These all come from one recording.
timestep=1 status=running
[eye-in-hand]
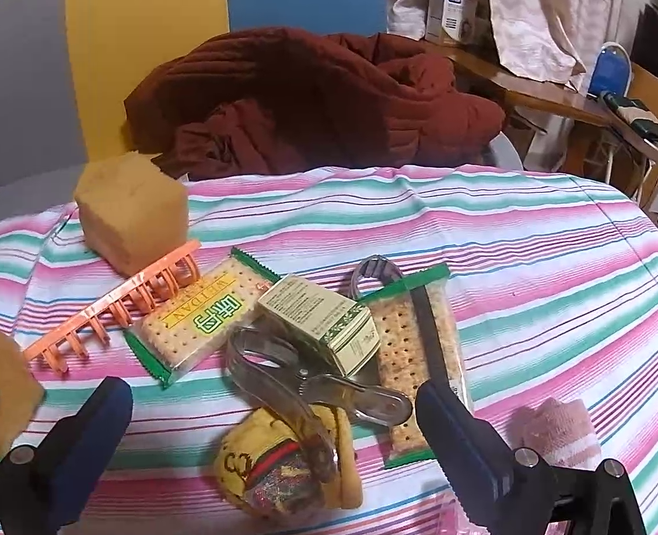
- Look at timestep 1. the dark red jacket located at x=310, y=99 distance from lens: 19.0 inches
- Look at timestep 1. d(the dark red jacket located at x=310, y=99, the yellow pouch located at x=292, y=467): 18.8 inches
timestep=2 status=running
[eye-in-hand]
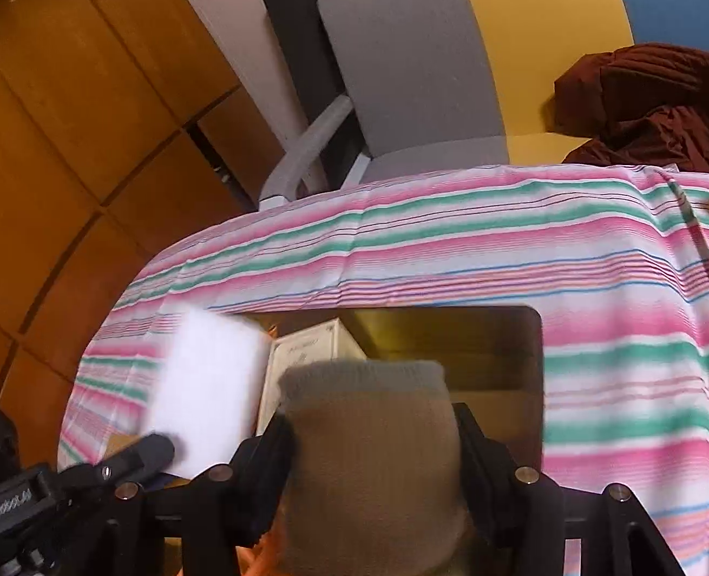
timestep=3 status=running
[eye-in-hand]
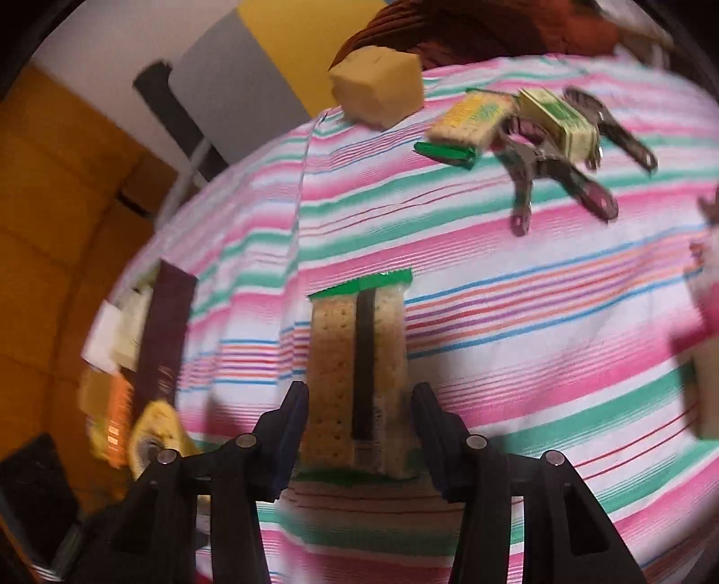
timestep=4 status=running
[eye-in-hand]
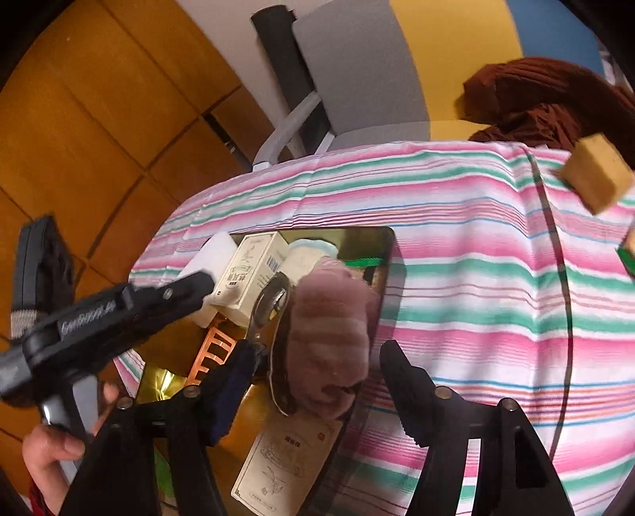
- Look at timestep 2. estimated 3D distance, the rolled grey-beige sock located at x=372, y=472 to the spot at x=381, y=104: 34.8 inches
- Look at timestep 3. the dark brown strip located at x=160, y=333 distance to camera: 8.5 inches
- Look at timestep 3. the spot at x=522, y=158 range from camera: 5.2 inches
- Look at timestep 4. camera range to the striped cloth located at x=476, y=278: 6.8 inches
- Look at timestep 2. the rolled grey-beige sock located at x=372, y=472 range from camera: 3.1 inches
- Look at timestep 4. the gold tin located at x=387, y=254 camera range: 7.0 inches
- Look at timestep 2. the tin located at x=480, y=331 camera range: 6.9 inches
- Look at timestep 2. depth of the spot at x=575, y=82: 18.7 inches
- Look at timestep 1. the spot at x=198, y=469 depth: 6.6 inches
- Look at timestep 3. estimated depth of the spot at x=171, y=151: 39.0 inches
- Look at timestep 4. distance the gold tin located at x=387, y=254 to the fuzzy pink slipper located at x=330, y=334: 3.0 inches
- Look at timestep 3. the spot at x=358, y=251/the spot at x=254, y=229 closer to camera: The spot at x=358, y=251
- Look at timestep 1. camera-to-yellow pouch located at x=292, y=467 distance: 5.4 inches
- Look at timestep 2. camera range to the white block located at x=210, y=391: 6.6 inches
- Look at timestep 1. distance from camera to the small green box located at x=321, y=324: 7.6 inches
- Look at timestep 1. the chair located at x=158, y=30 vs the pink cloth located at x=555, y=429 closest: The pink cloth
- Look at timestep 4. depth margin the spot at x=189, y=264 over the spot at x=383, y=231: 1.7 inches
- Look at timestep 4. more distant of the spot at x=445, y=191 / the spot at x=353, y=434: The spot at x=445, y=191
